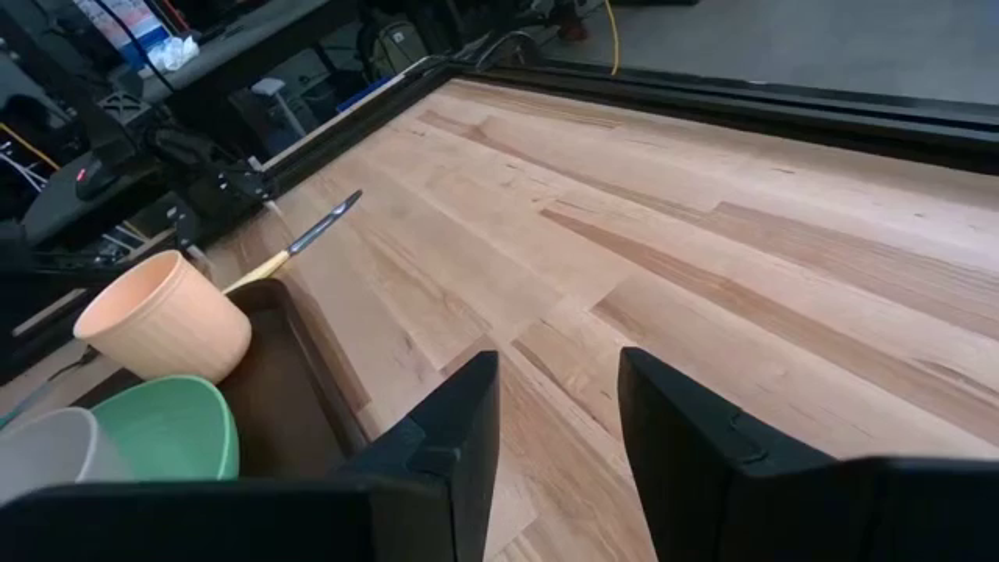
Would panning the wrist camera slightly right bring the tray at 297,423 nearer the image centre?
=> no
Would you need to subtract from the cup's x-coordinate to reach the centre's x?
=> no
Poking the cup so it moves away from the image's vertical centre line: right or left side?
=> right
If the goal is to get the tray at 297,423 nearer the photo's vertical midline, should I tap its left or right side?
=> left
